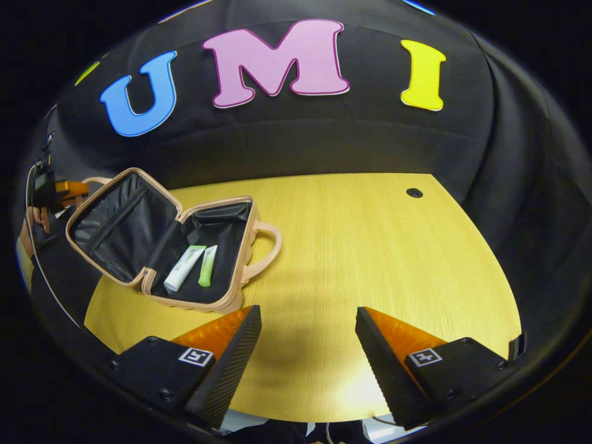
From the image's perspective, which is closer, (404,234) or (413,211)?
(404,234)

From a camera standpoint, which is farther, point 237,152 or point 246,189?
point 246,189

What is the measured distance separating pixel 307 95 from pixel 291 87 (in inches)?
1.90

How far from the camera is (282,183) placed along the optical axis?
0.656 meters

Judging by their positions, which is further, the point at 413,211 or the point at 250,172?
the point at 250,172

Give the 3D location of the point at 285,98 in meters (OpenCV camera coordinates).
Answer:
(-0.029, -0.360, 0.415)

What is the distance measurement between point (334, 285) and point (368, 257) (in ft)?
0.334

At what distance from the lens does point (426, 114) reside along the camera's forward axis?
41.8 cm

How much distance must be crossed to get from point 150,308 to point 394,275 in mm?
564

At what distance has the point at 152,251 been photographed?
38.1 centimetres

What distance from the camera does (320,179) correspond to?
2.133 feet

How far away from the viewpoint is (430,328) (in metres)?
0.239

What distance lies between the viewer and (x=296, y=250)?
1.407 feet

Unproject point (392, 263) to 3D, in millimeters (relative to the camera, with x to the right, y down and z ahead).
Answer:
(199, 97, 366)

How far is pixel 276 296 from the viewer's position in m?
0.347

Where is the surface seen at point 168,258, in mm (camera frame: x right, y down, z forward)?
(-305, 95, 395)

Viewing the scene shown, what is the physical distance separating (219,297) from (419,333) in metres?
0.349

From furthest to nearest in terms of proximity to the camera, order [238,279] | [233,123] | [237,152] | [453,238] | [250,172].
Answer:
[250,172] → [237,152] → [233,123] → [453,238] → [238,279]

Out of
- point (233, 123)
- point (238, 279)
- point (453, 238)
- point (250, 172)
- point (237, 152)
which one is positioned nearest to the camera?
point (238, 279)

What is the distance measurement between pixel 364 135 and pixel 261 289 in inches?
20.99

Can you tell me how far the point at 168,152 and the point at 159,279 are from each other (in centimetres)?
46.0

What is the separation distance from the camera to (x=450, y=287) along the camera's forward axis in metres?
0.289

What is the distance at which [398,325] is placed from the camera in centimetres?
9.9
